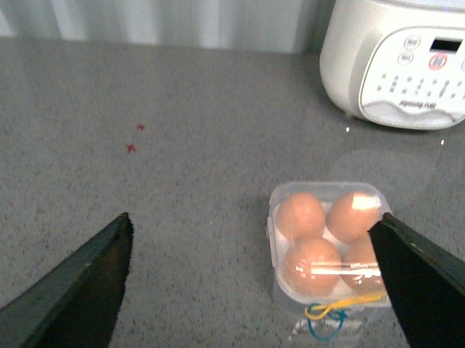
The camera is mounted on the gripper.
For alignment with the egg near 310,262, how much vertical motion in the tool frame does the gripper need?
a. 11 cm down b. 11 cm up
a.
Can you tell how far the egg near 310,262 is from the camera?
a. 23 cm b. 11 cm
a.
Would you say the egg near 310,262 is left or right of the gripper?
a. right b. left
a.
